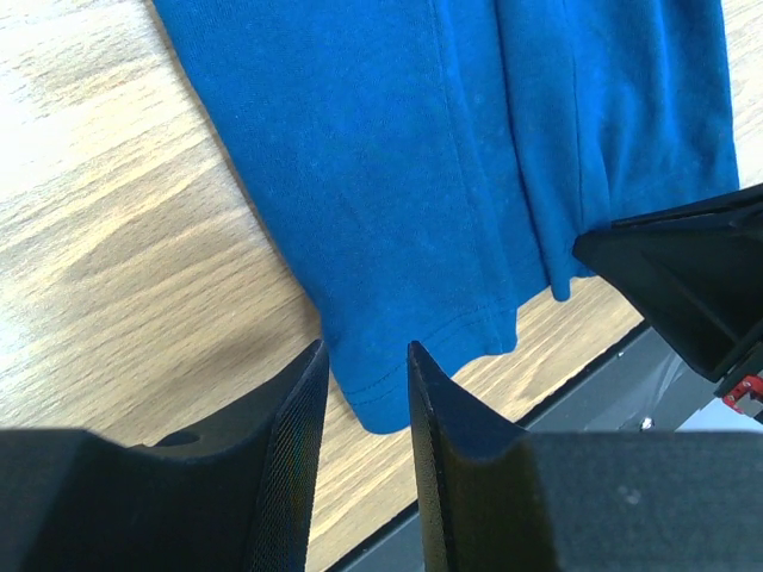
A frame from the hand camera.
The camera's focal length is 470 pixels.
**How far do the fingertips need to slide left or right to match up with the navy cloth @ column 427, row 149, in cm? Digits only. Use signs: + is right.**
+2.1

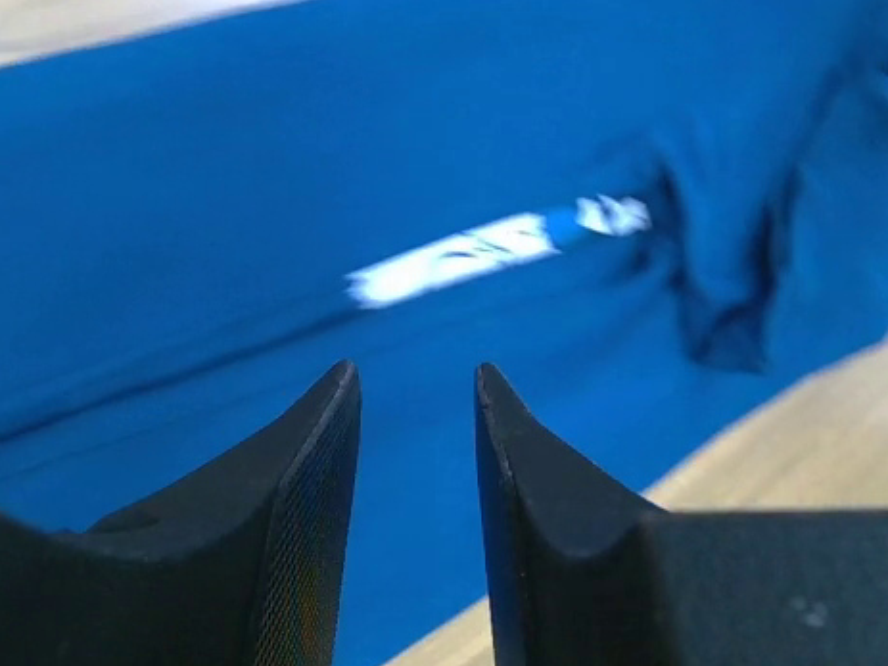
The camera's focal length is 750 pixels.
**How far do the fingertips need to slide left or right to match up with the white print strip @ column 522, row 238, in cm? Digits only. Count right as positive.**
+3.5

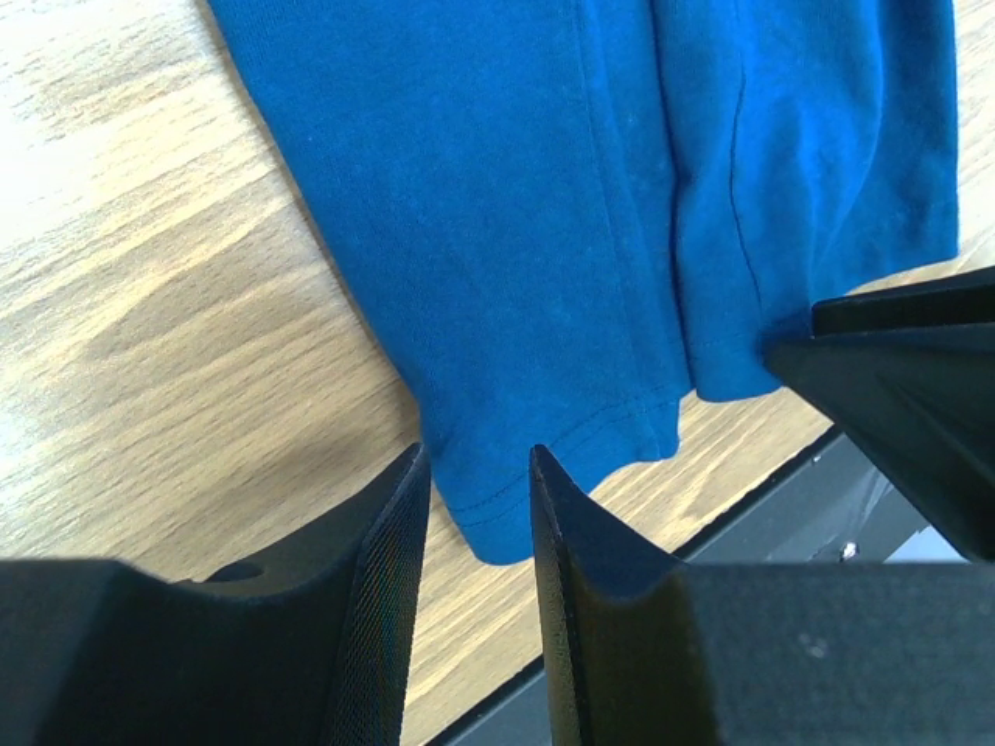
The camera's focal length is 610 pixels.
**How far do the fingertips need to slide left or right to match up with the navy cloth @ column 579, row 201, in cm? Digits only. Use signs: + is right.**
+2.7

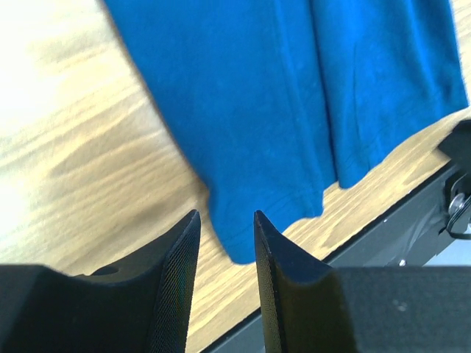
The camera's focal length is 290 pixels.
**How far do the fingertips need to slide left or right to match up with the navy cloth @ column 285, row 97, in cm? Digits only. Use signs: + is right.**
+3.5

